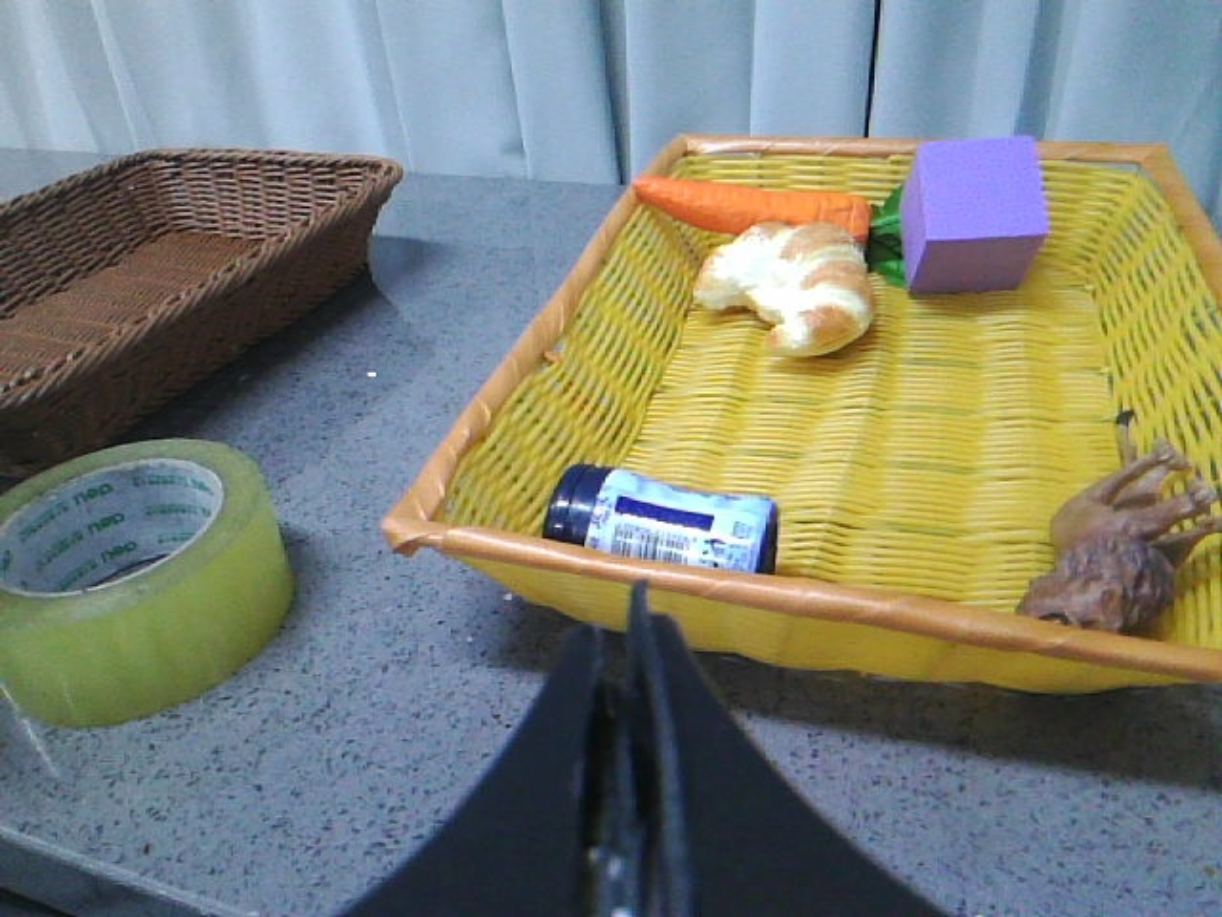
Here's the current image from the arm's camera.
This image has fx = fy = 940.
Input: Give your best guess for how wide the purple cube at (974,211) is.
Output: 75 millimeters
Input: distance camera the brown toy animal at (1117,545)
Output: 306 millimeters
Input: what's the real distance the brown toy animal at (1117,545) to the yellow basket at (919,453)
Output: 120 millimeters
